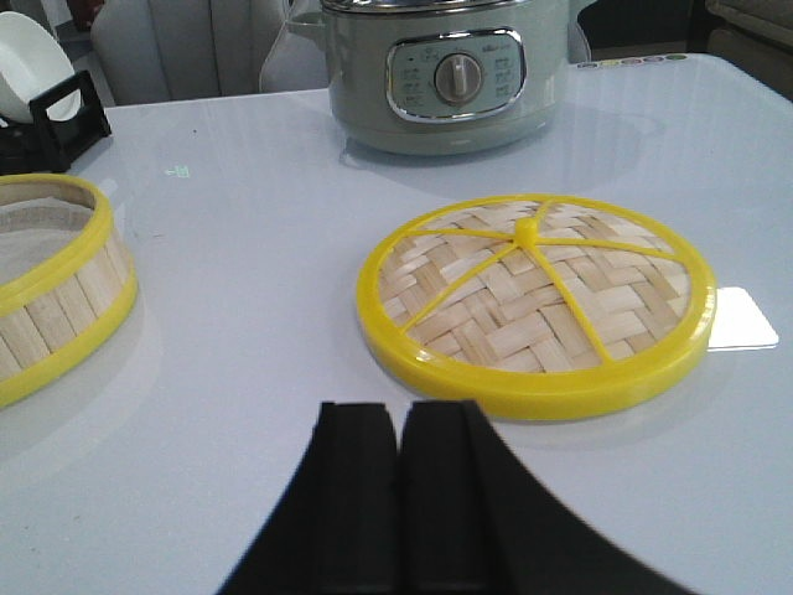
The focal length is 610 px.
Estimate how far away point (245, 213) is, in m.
0.550
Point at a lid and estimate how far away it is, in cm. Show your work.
Pixel: (540, 306)
Edge pixels: (358, 306), (714, 306)
Span in the image = 714 - 358 = 356 px
Real span ≈ 20.5 cm
Distance = focal length · real span / span in the image = 610 · 20.5 / 356 = 35.1 cm
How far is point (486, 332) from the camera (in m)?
0.334
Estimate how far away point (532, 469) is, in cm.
29.1
